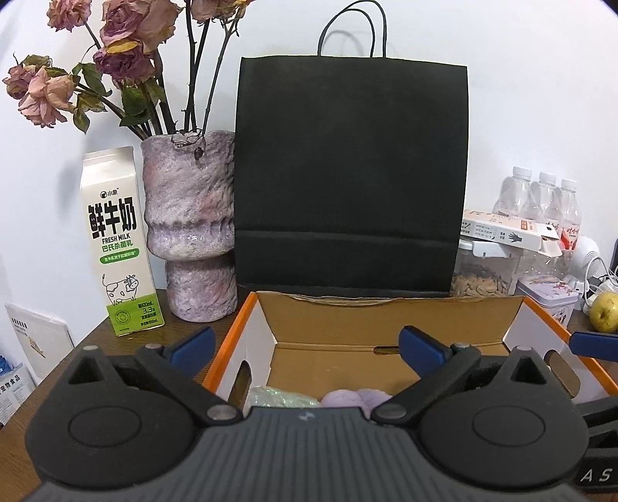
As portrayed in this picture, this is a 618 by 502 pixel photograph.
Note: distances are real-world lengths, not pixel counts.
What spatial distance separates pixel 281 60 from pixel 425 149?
0.18m

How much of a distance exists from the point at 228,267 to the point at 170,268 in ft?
0.25

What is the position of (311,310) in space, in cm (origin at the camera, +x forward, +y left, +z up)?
(29.8, -0.4, -5.5)

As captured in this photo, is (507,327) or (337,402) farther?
(507,327)

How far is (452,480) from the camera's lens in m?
0.04

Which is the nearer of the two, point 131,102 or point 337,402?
point 337,402

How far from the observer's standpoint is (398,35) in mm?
314

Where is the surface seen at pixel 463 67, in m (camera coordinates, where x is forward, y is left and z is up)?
(0.222, -0.164, 0.200)

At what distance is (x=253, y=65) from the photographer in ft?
0.85

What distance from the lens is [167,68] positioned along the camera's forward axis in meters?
0.35

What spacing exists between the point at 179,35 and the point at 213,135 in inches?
9.75

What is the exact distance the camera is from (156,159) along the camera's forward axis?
27.6 cm

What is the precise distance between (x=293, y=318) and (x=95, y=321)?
1.763 feet

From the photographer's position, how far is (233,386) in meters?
0.20

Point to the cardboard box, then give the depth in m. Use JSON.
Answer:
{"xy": [386, 320], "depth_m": 0.296}

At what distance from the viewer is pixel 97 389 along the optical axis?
55 mm

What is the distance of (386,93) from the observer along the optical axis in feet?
0.84

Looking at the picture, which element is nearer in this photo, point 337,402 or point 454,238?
point 337,402
